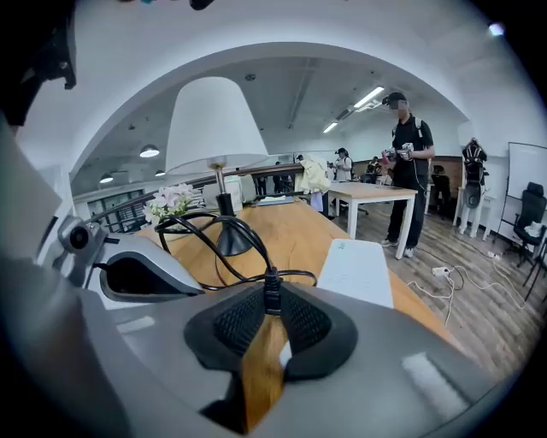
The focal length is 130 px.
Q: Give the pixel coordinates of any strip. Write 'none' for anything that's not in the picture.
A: (355, 269)
